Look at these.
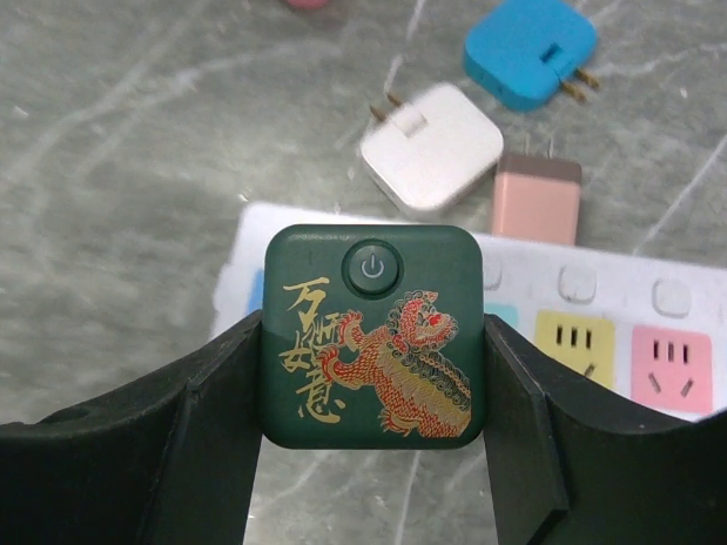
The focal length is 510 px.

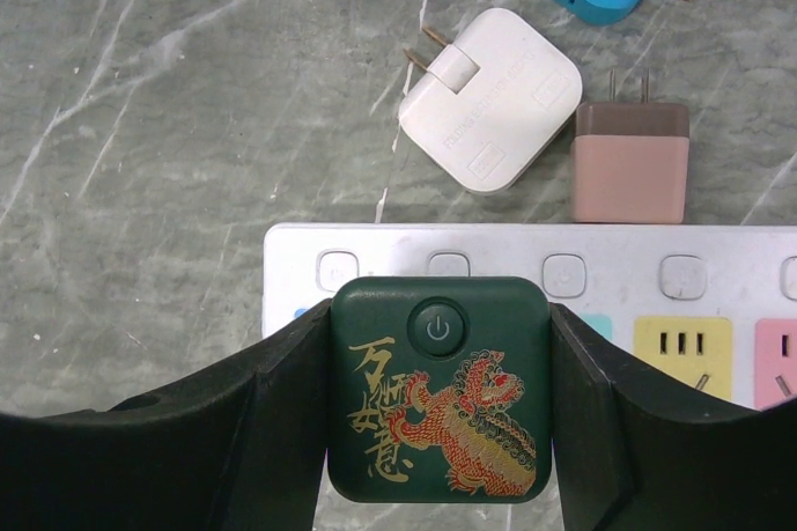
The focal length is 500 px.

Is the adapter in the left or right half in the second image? right
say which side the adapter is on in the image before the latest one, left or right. right
